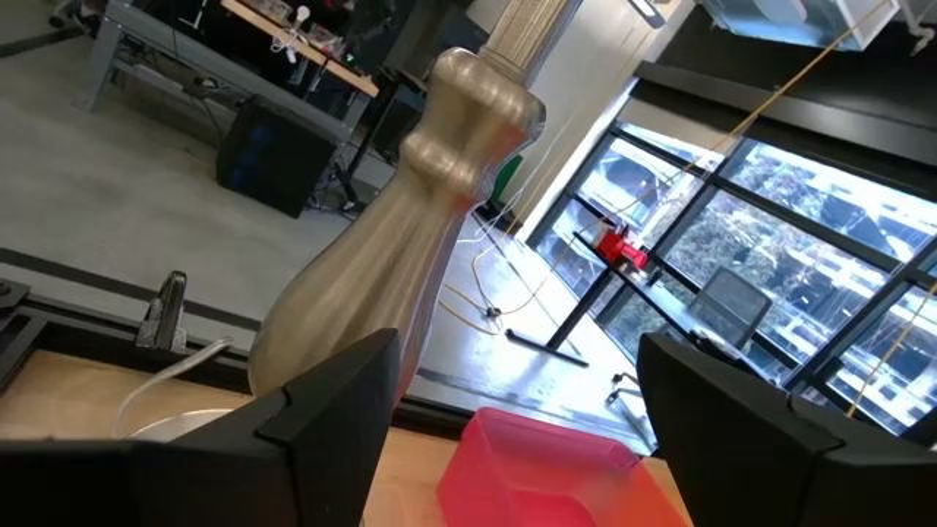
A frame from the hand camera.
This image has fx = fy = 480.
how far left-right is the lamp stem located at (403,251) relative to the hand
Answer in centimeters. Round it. 3 centimeters to the left, approximately.
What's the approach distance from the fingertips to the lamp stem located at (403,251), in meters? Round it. Close to 0.06 meters.
